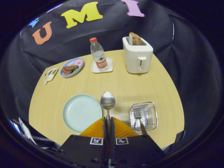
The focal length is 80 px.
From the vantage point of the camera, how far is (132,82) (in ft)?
1.184

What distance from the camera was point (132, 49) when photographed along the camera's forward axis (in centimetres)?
26.5

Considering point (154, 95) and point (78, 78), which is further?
point (78, 78)

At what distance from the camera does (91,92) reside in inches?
14.33

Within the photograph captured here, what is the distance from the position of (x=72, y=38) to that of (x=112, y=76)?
0.573 meters

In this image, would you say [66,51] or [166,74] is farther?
[66,51]

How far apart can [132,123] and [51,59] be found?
3.332ft

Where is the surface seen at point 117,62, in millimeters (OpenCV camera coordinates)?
(39, -159, 466)

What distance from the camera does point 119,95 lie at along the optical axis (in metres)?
0.331

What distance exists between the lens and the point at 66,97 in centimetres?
36.4

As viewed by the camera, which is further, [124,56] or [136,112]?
[124,56]

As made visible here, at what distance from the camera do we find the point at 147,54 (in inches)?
10.58

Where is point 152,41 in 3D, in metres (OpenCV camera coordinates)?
(0.394, -0.468, 0.531)

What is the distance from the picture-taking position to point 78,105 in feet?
1.042

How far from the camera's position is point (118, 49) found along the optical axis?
2.105 feet

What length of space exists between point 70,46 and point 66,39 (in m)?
0.109

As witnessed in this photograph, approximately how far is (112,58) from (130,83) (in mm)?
253
